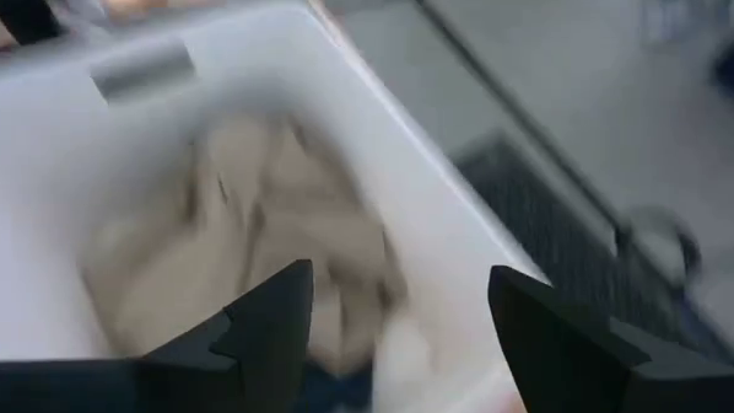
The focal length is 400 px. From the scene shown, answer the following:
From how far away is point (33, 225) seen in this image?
301 millimetres

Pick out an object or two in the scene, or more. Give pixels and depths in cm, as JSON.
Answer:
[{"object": "white bin", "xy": [389, 123], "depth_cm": 32.4}, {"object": "beige garment", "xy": [260, 228], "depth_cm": 35.1}]

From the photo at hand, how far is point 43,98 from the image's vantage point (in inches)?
11.61

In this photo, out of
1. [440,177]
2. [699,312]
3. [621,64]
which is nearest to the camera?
[440,177]

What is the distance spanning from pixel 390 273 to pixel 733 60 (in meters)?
2.40

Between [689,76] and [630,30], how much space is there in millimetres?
355

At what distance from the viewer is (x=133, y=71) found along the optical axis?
1.031ft

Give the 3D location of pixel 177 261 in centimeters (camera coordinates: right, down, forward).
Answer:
(-15.3, 4.4, 31.7)

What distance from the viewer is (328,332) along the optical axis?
13.15 inches

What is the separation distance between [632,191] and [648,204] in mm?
75

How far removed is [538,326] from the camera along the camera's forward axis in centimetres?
8.1

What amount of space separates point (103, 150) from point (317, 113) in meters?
0.20

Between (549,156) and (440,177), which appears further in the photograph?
(549,156)

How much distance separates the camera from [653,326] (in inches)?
25.17

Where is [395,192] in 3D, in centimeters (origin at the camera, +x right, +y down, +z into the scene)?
(2.6, -1.3, 36.3)

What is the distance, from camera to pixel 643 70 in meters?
1.86

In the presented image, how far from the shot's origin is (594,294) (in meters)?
0.65

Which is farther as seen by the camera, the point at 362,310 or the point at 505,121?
the point at 505,121
